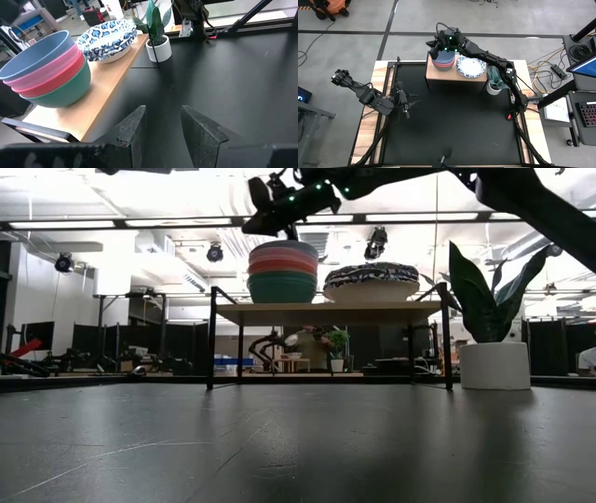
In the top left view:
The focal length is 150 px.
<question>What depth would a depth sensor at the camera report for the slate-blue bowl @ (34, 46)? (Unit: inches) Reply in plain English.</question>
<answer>In this image, the depth of the slate-blue bowl @ (34, 46) is roughly 13.7 inches.</answer>
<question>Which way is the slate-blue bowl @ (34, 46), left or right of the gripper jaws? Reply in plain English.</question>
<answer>In this image, the slate-blue bowl @ (34, 46) sits on the gripper's left.</answer>
